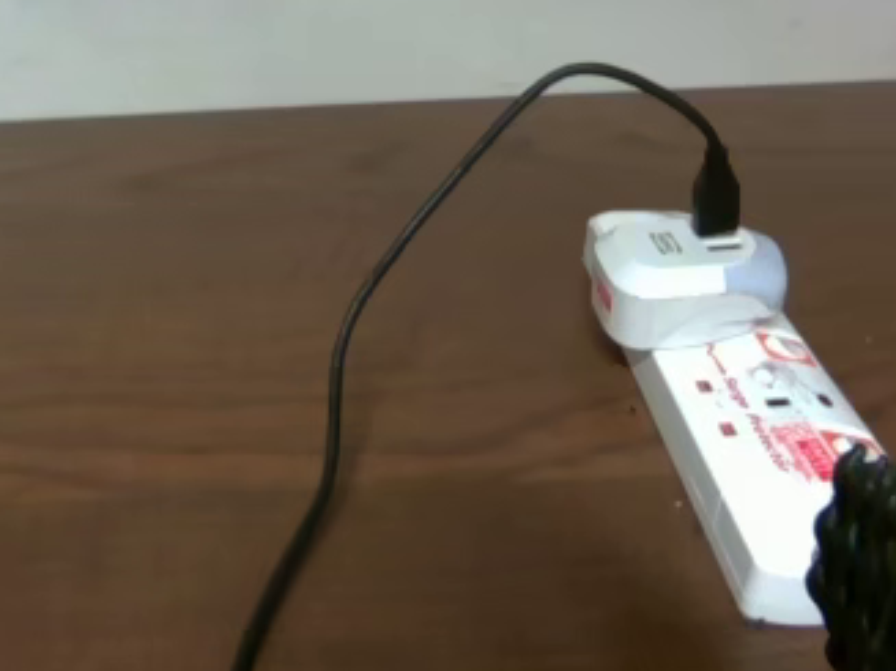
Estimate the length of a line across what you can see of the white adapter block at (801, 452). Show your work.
Physical span ~ 6.4 cm
Edges: (691, 502), (864, 425)
Apparent span = sqrt((864 - 691)**2 + (502 - 425)**2) = 189 px
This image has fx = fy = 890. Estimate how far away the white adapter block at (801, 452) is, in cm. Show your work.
Distance from the camera = focal length * physical span / apparent span = 890 * 6.4 / 189 = 30.1 cm
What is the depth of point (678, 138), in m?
0.546
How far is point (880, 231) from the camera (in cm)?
44.5
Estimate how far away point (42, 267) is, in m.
0.455
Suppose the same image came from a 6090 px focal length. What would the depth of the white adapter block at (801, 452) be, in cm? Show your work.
Distance from the camera = focal length * physical span / apparent span = 6090 * 6.4 / 189 = 206.2 cm
